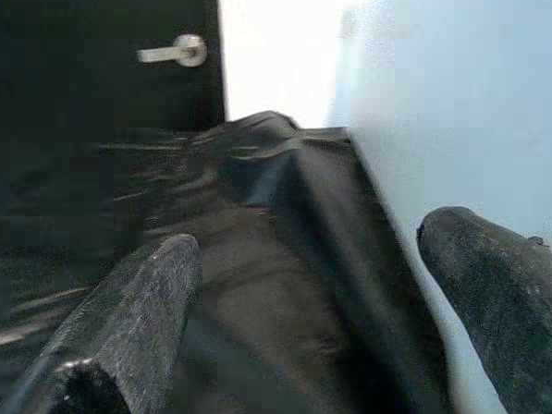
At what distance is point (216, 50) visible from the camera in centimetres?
71.9

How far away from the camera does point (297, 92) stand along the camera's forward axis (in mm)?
755

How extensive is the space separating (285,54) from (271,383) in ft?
2.211

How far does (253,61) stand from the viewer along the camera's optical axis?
2.441 feet

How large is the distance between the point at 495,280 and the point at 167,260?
6.6 centimetres

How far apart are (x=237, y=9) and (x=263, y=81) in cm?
14.1

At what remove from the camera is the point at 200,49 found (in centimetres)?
73.0

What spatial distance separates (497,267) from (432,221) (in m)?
0.029

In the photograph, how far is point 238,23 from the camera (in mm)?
722

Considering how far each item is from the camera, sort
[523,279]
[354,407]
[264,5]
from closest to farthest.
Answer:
[523,279], [354,407], [264,5]

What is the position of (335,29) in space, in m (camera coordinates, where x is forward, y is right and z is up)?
(0.702, 0.112, 0.336)

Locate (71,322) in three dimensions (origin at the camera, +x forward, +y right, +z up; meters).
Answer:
(0.064, -0.034, -0.020)

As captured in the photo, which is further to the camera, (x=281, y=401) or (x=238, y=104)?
(x=238, y=104)

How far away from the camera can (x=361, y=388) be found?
172 mm

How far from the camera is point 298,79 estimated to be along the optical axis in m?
0.746

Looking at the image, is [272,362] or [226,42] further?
[226,42]

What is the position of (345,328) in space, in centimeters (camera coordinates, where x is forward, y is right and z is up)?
(20.9, 3.8, -6.7)

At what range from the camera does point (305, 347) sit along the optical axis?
196mm

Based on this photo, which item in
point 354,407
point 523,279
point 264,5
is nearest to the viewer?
point 523,279

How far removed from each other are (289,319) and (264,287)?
0.029 metres

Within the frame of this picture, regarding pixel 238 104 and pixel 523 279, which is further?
pixel 238 104

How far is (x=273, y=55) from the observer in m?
0.735
